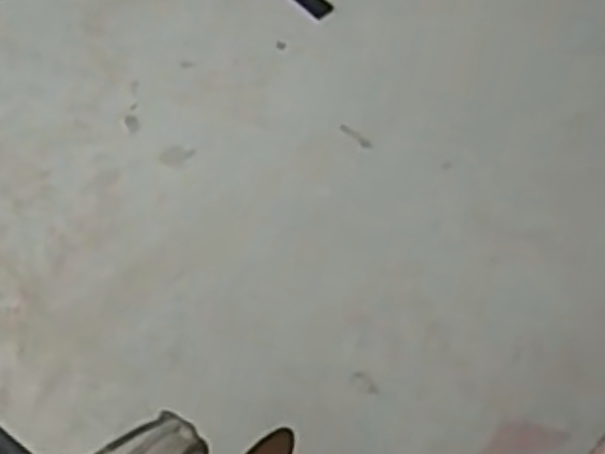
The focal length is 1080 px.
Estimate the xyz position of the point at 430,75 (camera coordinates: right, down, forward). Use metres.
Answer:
(0.113, -0.135, 0.973)

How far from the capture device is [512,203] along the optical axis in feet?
2.981

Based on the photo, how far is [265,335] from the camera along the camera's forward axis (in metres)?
0.838

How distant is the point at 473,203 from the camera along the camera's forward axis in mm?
910

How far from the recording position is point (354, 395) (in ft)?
2.678

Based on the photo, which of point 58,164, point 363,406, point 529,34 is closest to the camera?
point 363,406

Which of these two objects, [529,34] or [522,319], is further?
[529,34]

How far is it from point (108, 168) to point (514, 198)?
0.338 m

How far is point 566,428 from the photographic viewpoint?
31.60 inches

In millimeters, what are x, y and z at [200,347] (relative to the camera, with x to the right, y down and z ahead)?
(-79, 92, 828)

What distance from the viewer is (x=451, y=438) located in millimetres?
802

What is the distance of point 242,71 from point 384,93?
12.7 cm

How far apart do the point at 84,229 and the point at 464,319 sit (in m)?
0.310

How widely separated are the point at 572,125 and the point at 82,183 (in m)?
0.418

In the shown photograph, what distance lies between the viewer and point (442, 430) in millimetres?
804

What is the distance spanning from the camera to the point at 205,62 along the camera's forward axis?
964 millimetres

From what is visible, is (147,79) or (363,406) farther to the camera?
(147,79)

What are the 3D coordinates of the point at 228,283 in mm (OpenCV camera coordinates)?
(-60, 45, 861)

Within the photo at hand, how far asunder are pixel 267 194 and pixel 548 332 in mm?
249

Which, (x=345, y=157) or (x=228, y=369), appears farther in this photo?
(x=345, y=157)

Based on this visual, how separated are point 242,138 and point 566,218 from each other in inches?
10.85

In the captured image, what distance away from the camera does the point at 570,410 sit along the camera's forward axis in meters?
0.811

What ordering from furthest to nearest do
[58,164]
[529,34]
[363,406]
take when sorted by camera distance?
[529,34] > [58,164] > [363,406]
